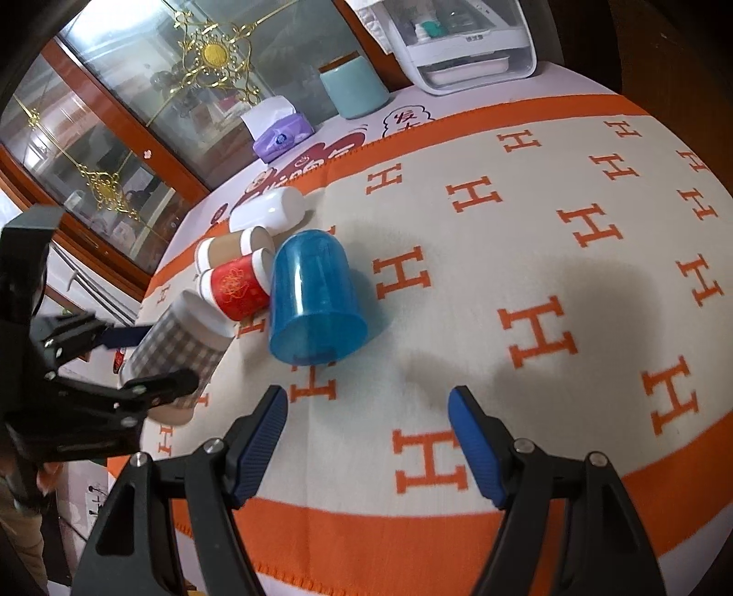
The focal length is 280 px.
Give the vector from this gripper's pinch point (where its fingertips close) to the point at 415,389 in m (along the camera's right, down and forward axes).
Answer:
(0.031, 0.013, 0.053)

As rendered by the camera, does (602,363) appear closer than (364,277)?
Yes

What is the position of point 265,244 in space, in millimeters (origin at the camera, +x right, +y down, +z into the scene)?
(-121, -84, 309)

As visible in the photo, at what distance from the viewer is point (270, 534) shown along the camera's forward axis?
0.168 meters

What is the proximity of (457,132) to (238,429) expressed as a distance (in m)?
0.389

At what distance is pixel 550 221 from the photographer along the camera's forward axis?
18.8cm

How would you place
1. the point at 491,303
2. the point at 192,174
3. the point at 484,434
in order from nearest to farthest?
1. the point at 484,434
2. the point at 491,303
3. the point at 192,174

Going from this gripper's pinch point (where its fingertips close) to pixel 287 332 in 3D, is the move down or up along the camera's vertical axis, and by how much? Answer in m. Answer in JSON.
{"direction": "up", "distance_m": 0.025}

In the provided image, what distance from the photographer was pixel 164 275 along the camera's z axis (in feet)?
1.820

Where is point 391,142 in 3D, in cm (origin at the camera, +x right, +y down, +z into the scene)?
(3.4, -25.2, 35.2)

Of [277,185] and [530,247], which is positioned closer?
[530,247]

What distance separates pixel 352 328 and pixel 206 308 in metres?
0.107

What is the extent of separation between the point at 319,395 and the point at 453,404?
0.127 m

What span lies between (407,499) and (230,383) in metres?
0.212

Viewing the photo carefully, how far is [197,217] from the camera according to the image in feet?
2.107

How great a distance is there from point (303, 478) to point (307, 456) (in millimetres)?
18

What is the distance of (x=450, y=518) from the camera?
13.1 centimetres

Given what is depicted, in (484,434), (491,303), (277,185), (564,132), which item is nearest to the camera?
(484,434)

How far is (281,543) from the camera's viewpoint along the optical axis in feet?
0.528

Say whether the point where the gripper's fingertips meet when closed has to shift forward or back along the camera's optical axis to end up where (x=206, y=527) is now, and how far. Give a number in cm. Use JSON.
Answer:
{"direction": "back", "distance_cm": 8.5}

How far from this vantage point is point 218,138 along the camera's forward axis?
58.6 centimetres

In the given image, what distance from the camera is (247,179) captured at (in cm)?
57.6

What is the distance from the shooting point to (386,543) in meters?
0.137

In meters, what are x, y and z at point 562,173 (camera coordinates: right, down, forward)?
(0.193, -0.141, 0.201)

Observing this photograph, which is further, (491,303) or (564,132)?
(564,132)

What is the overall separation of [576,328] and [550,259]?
58 millimetres

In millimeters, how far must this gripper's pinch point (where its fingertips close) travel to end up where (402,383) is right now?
64
